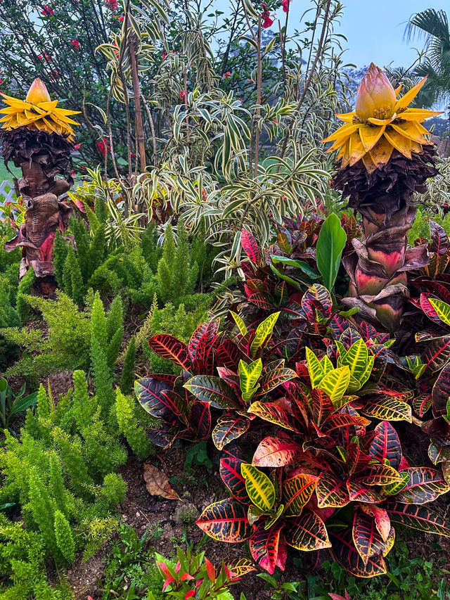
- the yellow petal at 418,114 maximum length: 3.6 inches
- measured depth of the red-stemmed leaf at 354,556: 36.7 inches
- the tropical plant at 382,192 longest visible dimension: 21.6 inches
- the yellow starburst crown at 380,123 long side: 10.1 inches
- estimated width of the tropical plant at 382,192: 8.0 inches
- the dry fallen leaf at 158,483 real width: 2.1 inches
